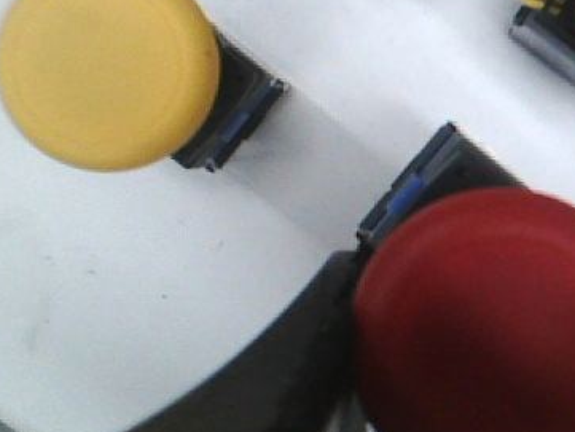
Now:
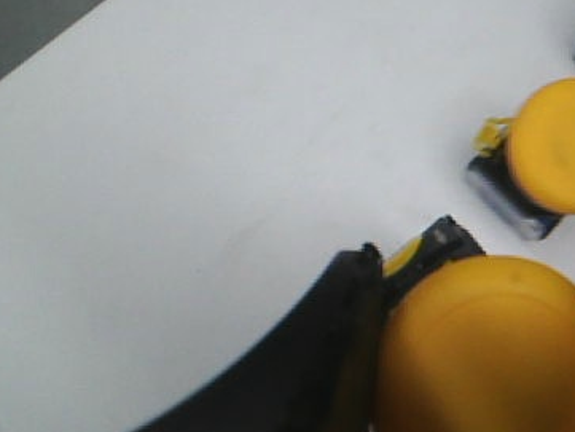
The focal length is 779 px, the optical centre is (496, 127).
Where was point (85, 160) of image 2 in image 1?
out of view
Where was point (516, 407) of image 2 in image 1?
moved
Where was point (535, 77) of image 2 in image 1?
out of view
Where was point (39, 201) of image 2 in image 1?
out of view
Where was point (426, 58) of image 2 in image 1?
out of view
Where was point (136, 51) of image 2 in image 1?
out of view
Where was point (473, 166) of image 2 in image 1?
out of view
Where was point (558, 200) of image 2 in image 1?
out of view
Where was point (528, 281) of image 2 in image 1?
moved
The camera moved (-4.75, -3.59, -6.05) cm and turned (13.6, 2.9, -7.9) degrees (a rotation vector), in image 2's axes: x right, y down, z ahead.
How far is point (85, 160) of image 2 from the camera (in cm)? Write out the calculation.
Match in image 1: out of view, so can't triangulate
Depth by eye ≈ 25.8 cm
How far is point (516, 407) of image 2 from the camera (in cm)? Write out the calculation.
Match in image 1: it moved, so can't triangulate
Depth by eye ≈ 11.4 cm
